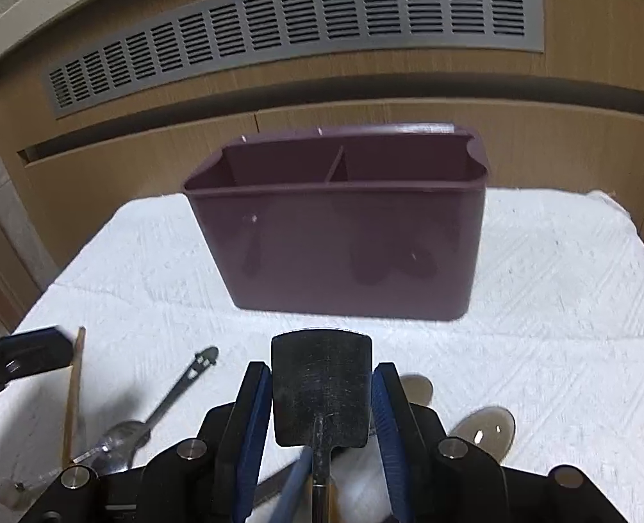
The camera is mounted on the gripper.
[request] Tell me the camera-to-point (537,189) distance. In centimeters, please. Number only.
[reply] 36.3
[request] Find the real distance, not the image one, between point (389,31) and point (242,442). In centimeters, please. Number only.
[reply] 34.4
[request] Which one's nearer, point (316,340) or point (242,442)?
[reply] point (242,442)
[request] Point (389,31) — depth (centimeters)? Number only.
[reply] 30.7
